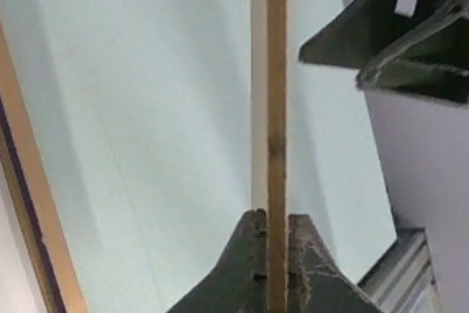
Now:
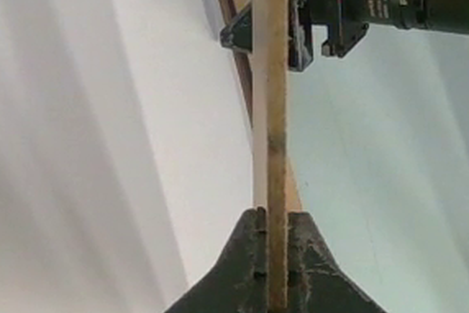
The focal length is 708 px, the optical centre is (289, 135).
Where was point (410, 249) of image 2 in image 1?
hidden
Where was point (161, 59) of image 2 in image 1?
out of view
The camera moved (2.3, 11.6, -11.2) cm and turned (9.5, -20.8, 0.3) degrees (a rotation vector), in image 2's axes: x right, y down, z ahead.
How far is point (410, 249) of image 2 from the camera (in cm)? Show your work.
Match in image 1: hidden, so can't triangulate
Estimated depth ~ 63.7 cm
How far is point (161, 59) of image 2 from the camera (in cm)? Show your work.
Match in image 1: out of view, so can't triangulate
Estimated depth ~ 51.6 cm
